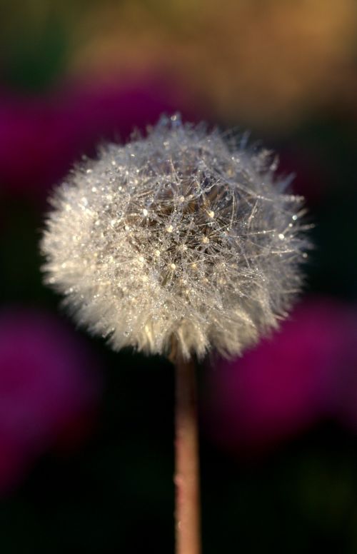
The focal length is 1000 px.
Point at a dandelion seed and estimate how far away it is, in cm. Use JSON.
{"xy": [176, 241], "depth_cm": 14.8}
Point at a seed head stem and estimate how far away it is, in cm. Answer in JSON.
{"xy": [186, 460], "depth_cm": 15.2}
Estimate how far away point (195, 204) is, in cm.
15.1
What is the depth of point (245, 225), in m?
0.154
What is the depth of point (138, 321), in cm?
15.3
